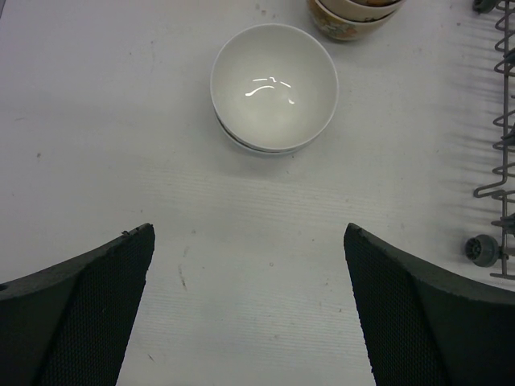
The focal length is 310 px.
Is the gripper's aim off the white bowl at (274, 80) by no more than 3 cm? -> no
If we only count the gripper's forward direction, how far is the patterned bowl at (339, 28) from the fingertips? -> approximately 29.4 cm
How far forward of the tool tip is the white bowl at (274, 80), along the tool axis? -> approximately 24.8 cm
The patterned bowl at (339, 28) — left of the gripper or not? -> no
